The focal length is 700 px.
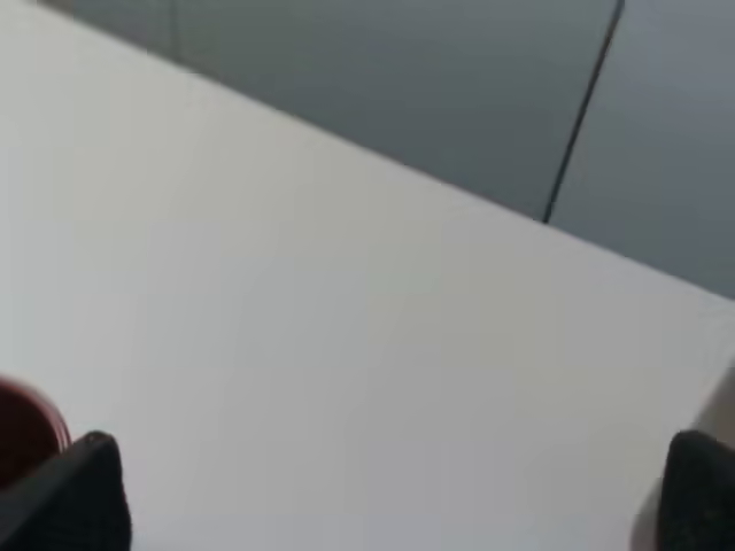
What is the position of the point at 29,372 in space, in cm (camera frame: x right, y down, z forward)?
(-14.8, 4.2, 30.7)

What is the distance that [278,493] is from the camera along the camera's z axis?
287 mm

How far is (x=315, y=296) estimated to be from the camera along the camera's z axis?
1.135 feet

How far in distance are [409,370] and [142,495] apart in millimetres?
127

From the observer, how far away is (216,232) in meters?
0.363

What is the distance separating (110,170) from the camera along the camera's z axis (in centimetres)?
38.5

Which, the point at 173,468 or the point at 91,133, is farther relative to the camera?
the point at 91,133

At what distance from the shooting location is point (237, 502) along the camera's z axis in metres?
0.283

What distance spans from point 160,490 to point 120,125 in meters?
0.224

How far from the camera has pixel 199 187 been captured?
38.3 cm

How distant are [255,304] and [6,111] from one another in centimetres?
20.2

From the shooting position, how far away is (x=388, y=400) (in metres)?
0.319

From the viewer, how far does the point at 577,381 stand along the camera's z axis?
336 millimetres

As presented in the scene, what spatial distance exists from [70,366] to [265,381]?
85 mm

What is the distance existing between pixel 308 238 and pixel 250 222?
0.032 metres

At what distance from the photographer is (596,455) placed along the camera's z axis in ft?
1.028

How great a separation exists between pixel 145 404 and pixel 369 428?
0.320 ft

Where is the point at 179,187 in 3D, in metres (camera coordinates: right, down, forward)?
(-0.103, -0.049, 0.381)

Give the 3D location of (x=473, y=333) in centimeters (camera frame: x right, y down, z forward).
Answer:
(5.1, 2.8, 34.4)

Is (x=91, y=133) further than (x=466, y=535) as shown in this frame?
Yes
